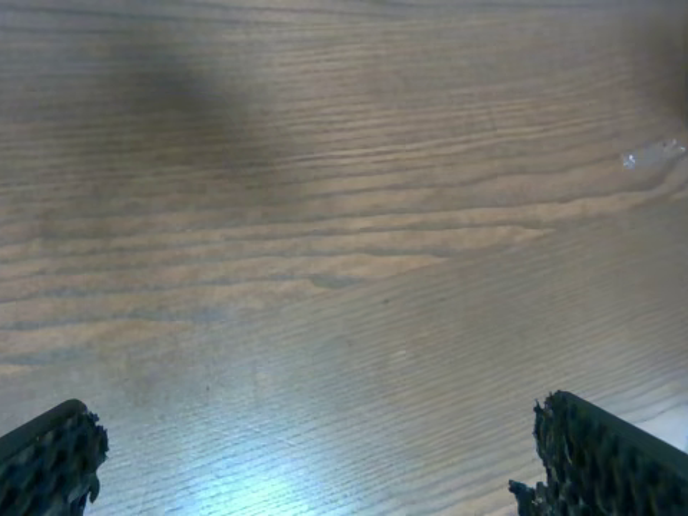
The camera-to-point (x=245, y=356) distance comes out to 28.2 centimeters.
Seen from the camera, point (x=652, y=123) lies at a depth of 44.6 centimeters.
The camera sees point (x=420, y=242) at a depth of 33.8 centimeters.
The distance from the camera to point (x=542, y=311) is 36.7 centimeters.
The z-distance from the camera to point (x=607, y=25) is 44.6 centimeters.
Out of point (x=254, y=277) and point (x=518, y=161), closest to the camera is point (x=254, y=277).
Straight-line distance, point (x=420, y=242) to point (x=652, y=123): 28.0 centimeters.
